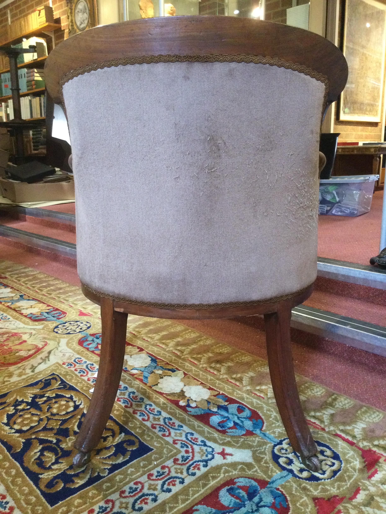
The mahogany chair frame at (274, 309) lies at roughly 1.26m from the camera.
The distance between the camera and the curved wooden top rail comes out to 1.08m.
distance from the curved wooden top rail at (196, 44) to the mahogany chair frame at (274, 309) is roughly 0.55m
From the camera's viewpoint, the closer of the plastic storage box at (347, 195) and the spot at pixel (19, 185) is the plastic storage box at (347, 195).
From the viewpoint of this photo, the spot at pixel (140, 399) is 1.64m away.
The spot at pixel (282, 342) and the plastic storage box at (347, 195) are 2.43m apart.
